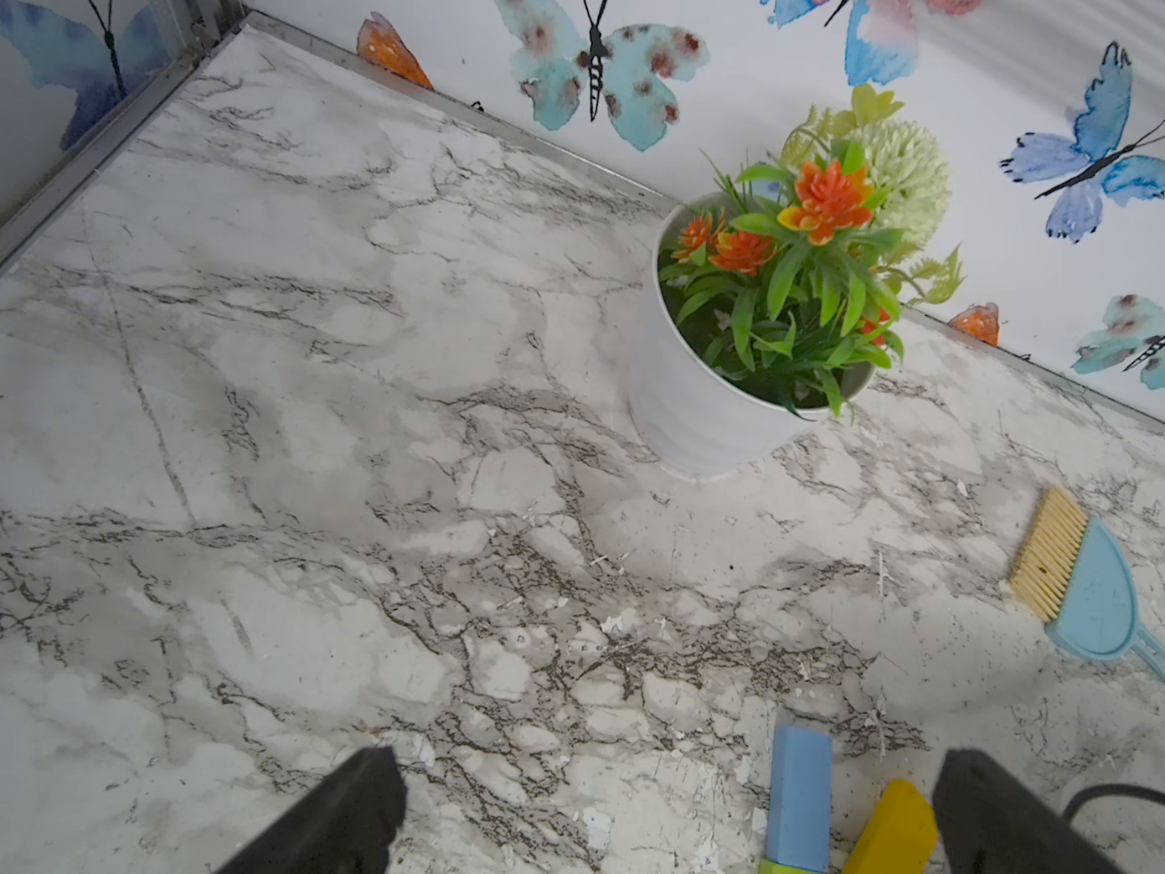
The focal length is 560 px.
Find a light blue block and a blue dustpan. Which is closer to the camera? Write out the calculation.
Light blue block: pixel (799, 779), depth ≈ 29.6 cm
Blue dustpan: pixel (1095, 628), depth ≈ 41.8 cm
Depths: 29.6 < 41.8
Closer: light blue block
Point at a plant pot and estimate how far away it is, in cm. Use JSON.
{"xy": [703, 423], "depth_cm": 28.7}
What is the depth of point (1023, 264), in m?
0.48
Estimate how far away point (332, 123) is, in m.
0.38
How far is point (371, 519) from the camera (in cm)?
29.1
